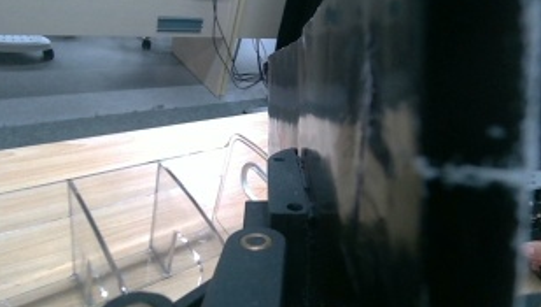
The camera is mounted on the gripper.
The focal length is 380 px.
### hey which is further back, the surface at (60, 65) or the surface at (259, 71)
the surface at (259, 71)

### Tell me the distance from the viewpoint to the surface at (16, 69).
roughly 5.5 ft

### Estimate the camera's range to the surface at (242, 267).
roughly 0.2 ft

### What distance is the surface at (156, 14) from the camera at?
roughly 5.1 ft

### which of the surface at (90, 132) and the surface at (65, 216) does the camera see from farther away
the surface at (90, 132)

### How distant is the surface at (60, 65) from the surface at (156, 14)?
roughly 2.0 ft

